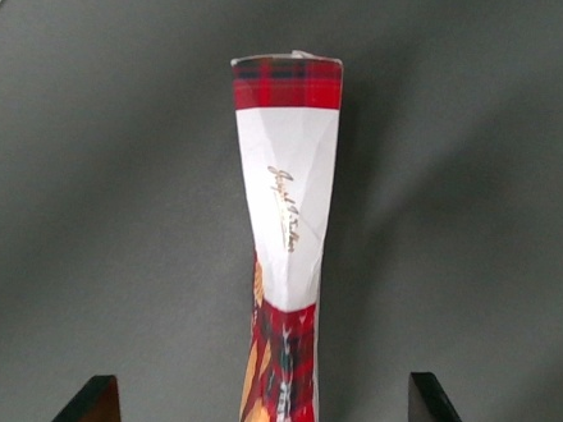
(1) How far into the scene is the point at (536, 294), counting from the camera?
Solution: ~279 mm
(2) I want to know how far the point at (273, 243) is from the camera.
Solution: ~180 mm
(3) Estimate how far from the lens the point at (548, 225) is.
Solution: ~273 mm
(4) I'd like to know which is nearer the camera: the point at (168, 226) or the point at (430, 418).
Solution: the point at (430, 418)
